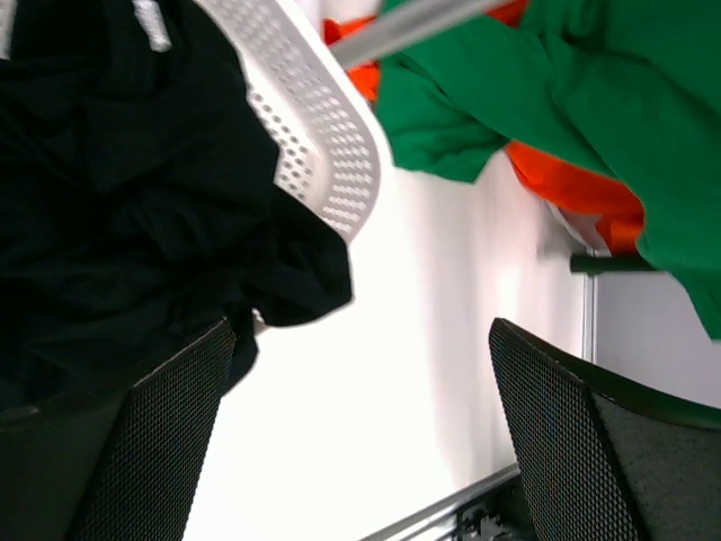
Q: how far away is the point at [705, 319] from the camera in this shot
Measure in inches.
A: It's about 17.1 inches away.
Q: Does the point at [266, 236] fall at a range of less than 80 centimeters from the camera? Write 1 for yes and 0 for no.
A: 1
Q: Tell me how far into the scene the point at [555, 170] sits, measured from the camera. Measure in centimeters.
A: About 60.5 centimeters from the camera.
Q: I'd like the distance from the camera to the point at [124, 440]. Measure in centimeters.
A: Somewhere near 8.2 centimeters.
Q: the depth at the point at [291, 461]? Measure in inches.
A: Close to 18.5 inches.
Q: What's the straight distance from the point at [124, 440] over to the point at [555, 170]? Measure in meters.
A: Close to 0.633 meters.
